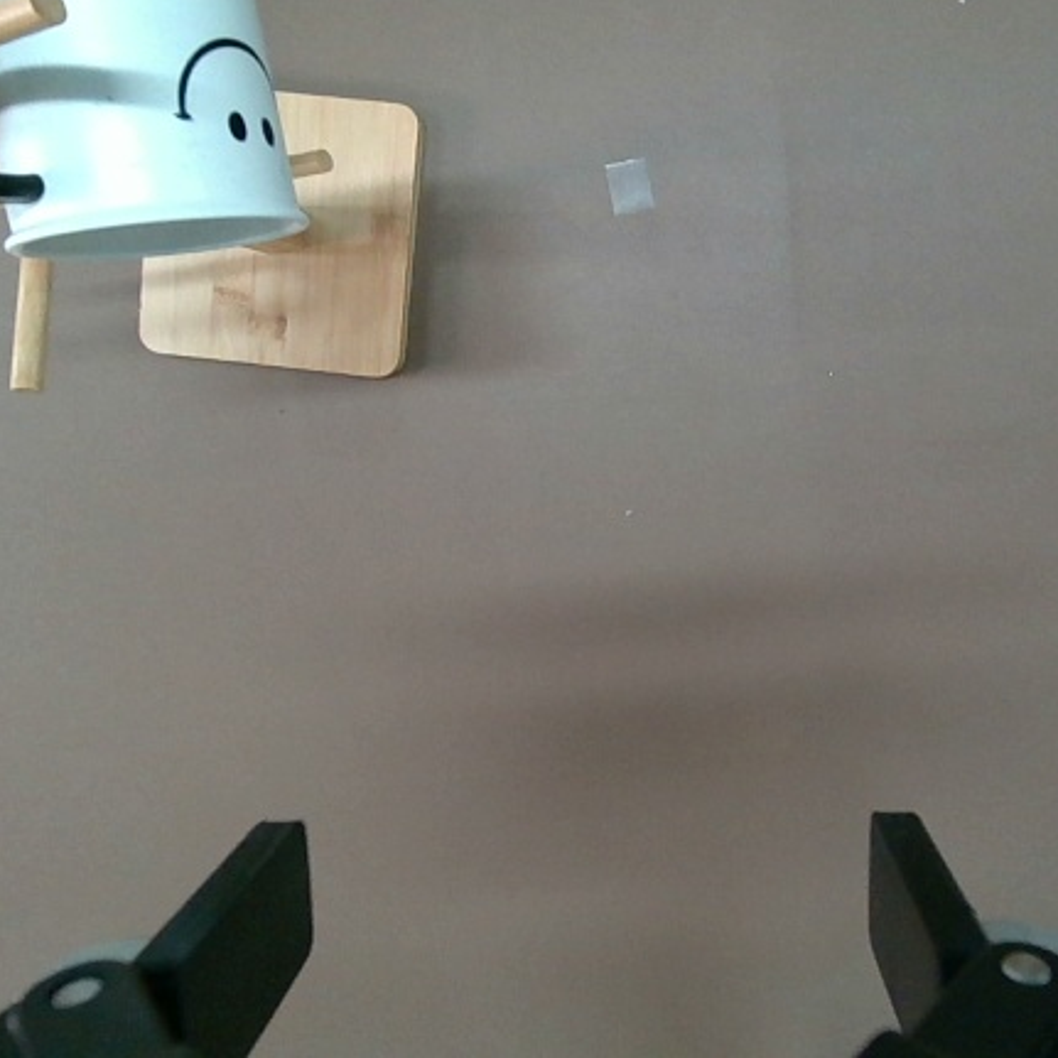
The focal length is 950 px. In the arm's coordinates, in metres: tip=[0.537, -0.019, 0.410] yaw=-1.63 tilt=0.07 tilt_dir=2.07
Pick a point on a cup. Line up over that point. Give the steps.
Cup: at (133, 114)
Spot straight below the gripper: (679, 496)
Error right in the image: about -0.154 m
Error up in the image: about 0.160 m
Image right, in the arm's axes = (cos(yaw), sin(yaw)) = (cos(-1.63), sin(-1.63)) = (-0.059, -0.998)
Image up, in the arm's axes = (-sin(yaw), cos(yaw)) = (0.998, -0.059)
Move = error right * image right + error up * image up = -0.154 * (-0.059, -0.998) + 0.160 * (0.998, -0.059) = (0.169, 0.144) m
New position = tip + move = (0.537, -0.019) + (0.169, 0.144) = (0.706, 0.125) m
Distance to move = sqrt(0.169^2 + 0.144^2) = 0.222 m
Lined up before the move (within 0.02 m)? 0.222 >= 0.02, so no
